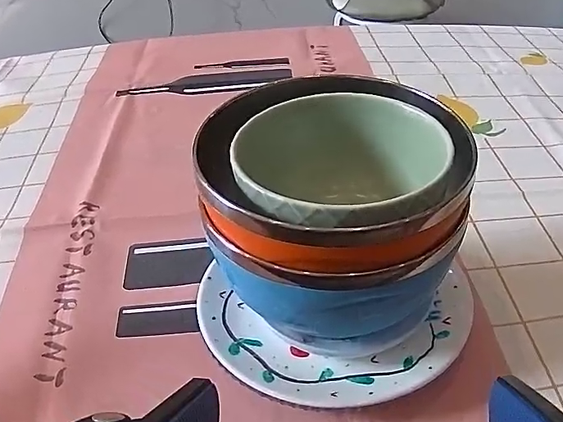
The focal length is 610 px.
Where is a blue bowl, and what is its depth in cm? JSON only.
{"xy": [351, 323], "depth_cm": 26.3}
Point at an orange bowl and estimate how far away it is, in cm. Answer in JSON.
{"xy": [292, 256], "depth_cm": 23.6}
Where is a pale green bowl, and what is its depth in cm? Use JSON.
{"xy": [329, 160], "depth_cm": 29.0}
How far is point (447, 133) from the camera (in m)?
0.269
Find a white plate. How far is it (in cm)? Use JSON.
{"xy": [242, 341], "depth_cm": 30.2}
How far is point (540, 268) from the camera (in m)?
0.377
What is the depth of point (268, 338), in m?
0.308
